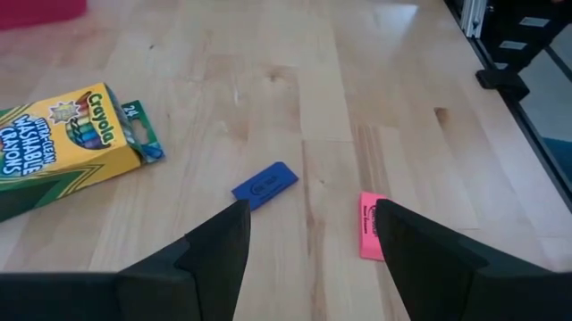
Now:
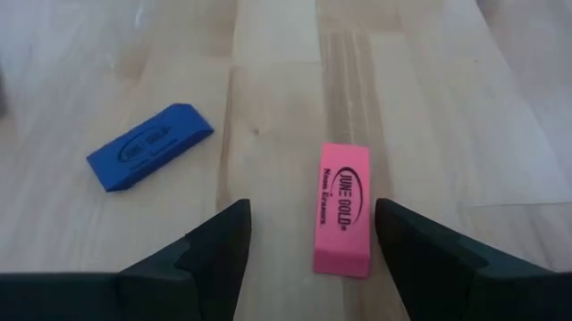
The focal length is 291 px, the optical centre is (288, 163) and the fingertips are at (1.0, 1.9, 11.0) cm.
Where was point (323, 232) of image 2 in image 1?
[366, 237]
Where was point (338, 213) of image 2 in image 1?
[372, 228]
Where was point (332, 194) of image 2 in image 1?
[369, 219]
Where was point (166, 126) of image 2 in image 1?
[274, 175]
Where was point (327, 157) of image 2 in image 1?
[364, 199]
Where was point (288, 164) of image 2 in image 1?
[342, 202]
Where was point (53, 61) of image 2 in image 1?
[185, 125]
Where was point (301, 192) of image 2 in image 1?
[351, 217]
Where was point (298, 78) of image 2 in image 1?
[341, 151]
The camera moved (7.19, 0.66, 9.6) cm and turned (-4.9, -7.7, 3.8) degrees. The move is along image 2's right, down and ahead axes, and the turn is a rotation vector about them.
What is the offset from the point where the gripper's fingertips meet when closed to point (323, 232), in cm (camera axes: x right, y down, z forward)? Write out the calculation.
Same point in image 1: (366, 237)
Lens distortion: small
With the camera's turn undone = (366, 237) rotated by (4.9, 7.7, -3.8) degrees = (412, 207)
Disparity in x = 412 − 323 = 89 px
Pixels from centre = 412 − 288 = 124 px
Depth = (focal length × move right − pixels from centre × move ahead) ÷ disparity = (291 × 7.19 − 124 × 9.6) ÷ 89 = (2092.29 − 1190.4) ÷ 89 = 901.89 ÷ 89 = 10.1 cm
Right of the camera = (x − centre x) × depth ÷ focal length = (323 − 288) × 10.1 ÷ 291 = 1.2 cm
Down from the camera = (y − centre y) × depth ÷ focal length = (232 − 163) × 10.1 ÷ 291 = 2.4 cm
From the fingertips = (right, down, depth) − fingertips = (1.2, 2.4, 10.1) − (1.0, 1.9, 11.0) = (0.2, 0.5, -0.9) cm
Would the fingertips close on that exact spot? yes
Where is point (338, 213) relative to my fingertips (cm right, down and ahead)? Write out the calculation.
Same point in image 1: (372, 228)
Lens distortion: small
With the camera's turn undone = (372, 228) rotated by (4.9, 7.7, -3.8) degrees = (418, 198)
Disparity in x = 418 − 338 = 80 px
Pixels from centre = 418 − 288 = 130 px
Depth = (focal length × move right − pixels from centre × move ahead) ÷ disparity = (291 × 7.19 − 130 × 9.6) ÷ 80 = (2092.29 − 1248) ÷ 80 = 844.29 ÷ 80 = 10.6 cm
Right of the camera = (x − centre x) × depth ÷ focal length = (338 − 288) × 10.6 ÷ 291 = 1.8 cm
Down from the camera = (y − centre y) × depth ÷ focal length = (213 − 163) × 10.6 ÷ 291 = 1.8 cm
From the fingertips = (right, down, depth) − fingertips = (1.8, 1.8, 10.6) − (1.0, 1.9, 11.0) = (0.8, -0.1, -0.4) cm
Would the fingertips close on that exact spot? yes
